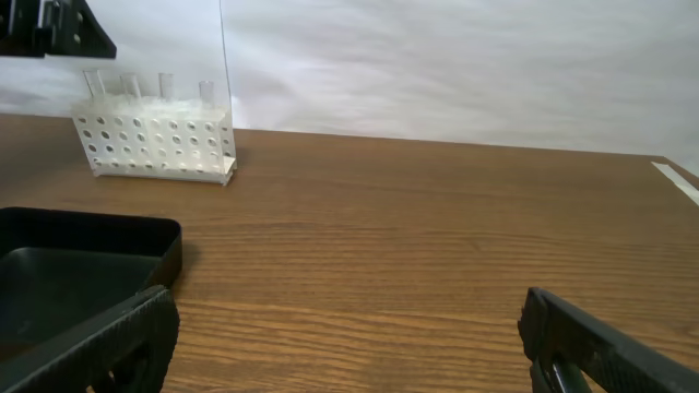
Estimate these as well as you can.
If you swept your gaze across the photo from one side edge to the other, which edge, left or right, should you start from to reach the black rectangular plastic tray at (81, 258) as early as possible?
left
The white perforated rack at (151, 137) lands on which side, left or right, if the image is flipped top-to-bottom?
left
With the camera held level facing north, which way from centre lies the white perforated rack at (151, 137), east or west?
west
